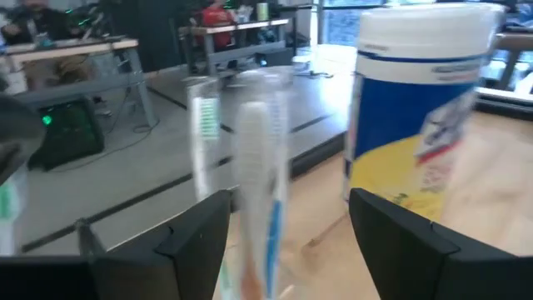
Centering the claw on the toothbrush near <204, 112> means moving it fifty-three millimetres to the left and nineteen millimetres up.
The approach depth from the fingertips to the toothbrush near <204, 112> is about eighty-three millimetres.
